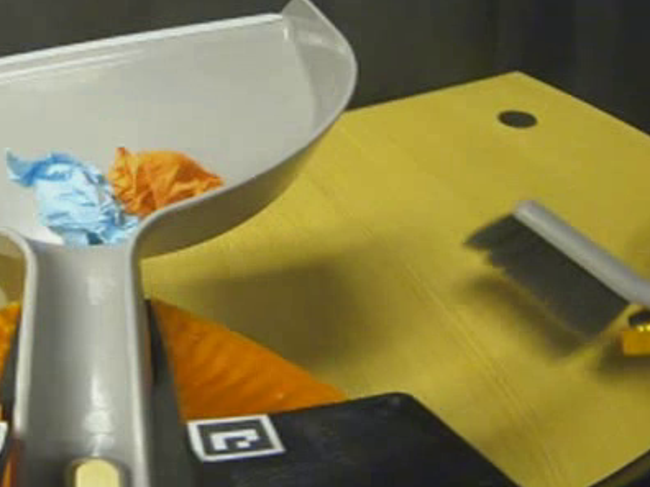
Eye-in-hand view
the camera and the surface at (171,358) less than 5cm apart? Yes or no? No
Let me know whether the surface at (109,348) is farther from the camera than 20cm. Yes or no? No
What's the depth of the surface at (168,450) in this frame? No need to be exact. Somewhere near 8cm.
